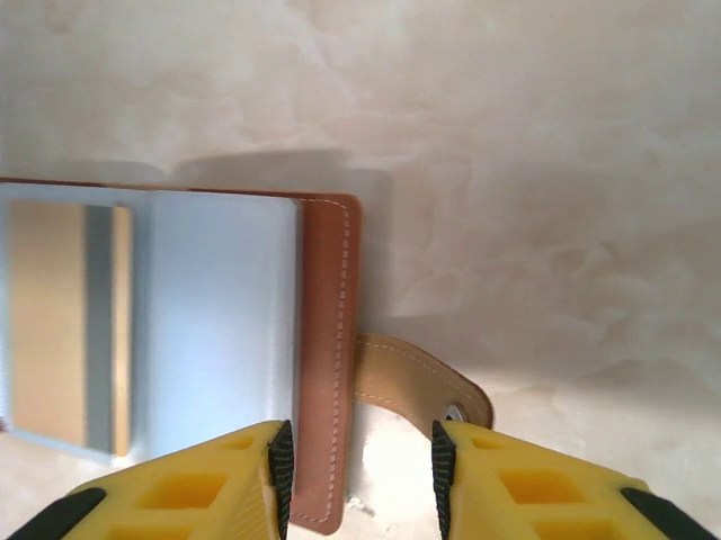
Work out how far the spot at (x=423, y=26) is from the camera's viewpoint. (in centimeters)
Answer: ~12.8 cm.
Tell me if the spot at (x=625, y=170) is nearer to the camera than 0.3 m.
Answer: Yes.
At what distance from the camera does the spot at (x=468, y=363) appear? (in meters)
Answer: ~0.132 m.
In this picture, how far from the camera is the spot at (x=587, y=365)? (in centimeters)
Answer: ~12.3 cm.
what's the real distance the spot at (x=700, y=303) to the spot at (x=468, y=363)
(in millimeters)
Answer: ~63 mm.
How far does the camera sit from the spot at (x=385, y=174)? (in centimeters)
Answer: ~13.5 cm.
